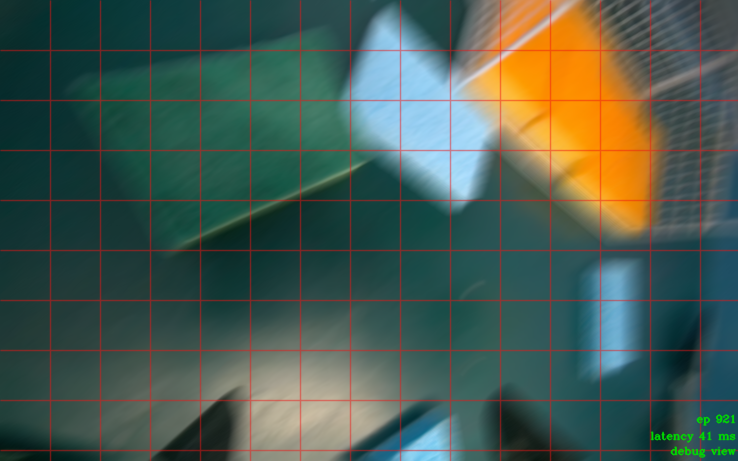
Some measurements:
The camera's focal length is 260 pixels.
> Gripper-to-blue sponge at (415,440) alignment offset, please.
3.5 cm right and 10.7 cm down
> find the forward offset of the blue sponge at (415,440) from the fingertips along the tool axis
4.2 cm
